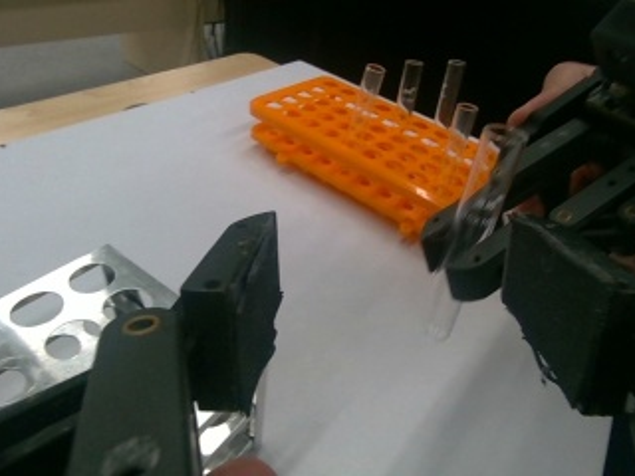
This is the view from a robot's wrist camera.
### how far is the tube at [473, 213] from the spot at [606, 272] in real life
Use mm. Use a full sentence.
The spot at [606, 272] and the tube at [473, 213] sit about 88 mm from each other.

### From where the camera stands, is the tube at [473, 213] or the spot at [247, 102] closer? Use a full sentence.
When the tube at [473, 213] and the spot at [247, 102] are compared by distance to the camera, the closer is the tube at [473, 213].

### I need to know: is the spot at [155, 352] nearer the camera than the spot at [312, 377] is? Reply YES or NO.
YES

### How far off is the spot at [86, 177] from whoever took this picture? Use mm. Use a full sentence.
The spot at [86, 177] has a depth from the camera of 367 mm.

### Please report the distance between the lens and the spot at [606, 272]. Use mm. Use a full sentence.
From where the picture was taken, the spot at [606, 272] is about 69 mm away.

### What depth would a depth sensor at the camera report for the spot at [536, 449]? Use mm. Tell me briefly.
The spot at [536, 449] is at a depth of 235 mm.

